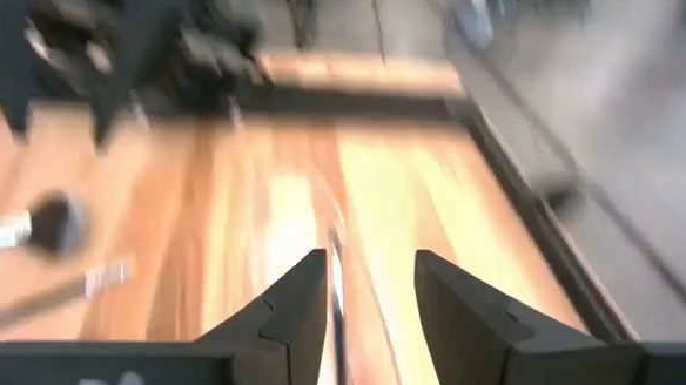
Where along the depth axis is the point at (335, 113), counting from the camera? 48.3 cm or so.
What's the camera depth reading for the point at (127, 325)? Maybe 26.2 cm.
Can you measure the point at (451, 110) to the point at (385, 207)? Around 20.8 cm.
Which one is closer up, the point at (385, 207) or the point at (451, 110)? That's the point at (385, 207).
